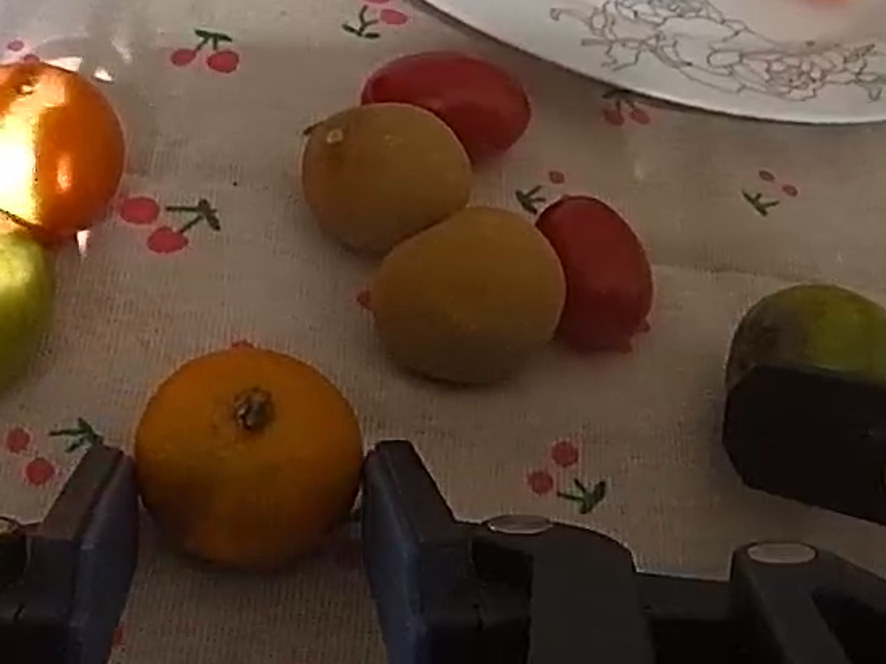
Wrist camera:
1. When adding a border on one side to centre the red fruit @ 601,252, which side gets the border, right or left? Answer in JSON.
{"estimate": "right"}
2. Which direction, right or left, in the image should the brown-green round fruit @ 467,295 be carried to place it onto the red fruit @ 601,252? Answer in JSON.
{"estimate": "right"}
